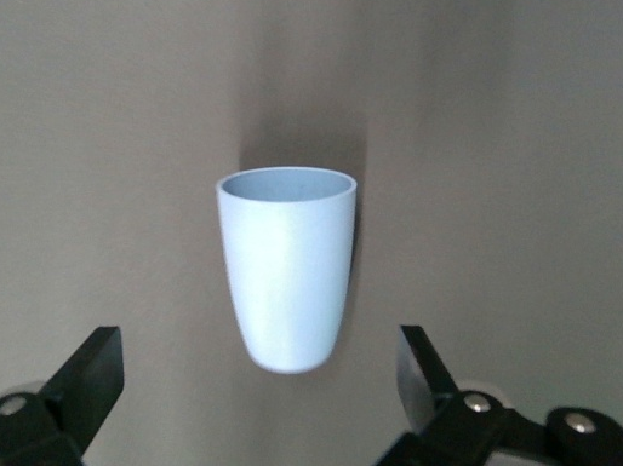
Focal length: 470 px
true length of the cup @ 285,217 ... 0.12 m
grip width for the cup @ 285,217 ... 0.07 m
